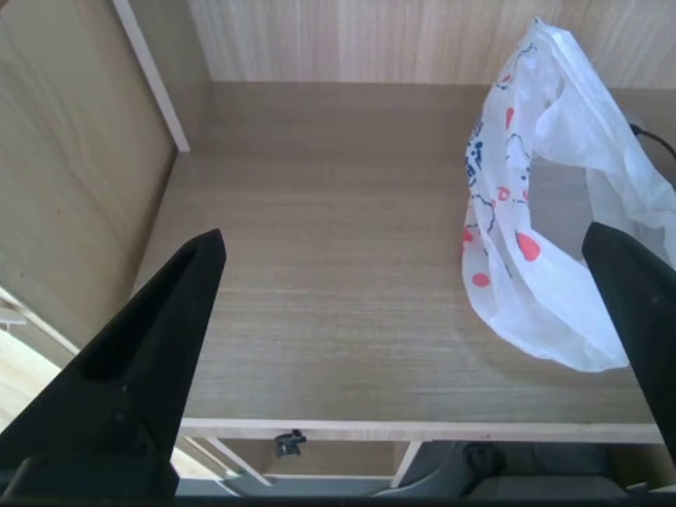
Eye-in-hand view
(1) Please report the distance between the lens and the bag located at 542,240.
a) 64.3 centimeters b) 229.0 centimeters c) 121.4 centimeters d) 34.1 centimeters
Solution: d
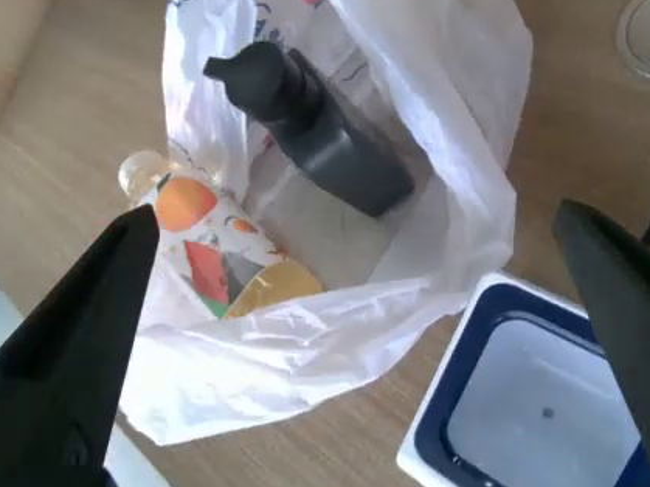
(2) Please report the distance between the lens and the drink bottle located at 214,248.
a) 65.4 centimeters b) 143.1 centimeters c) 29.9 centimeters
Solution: c
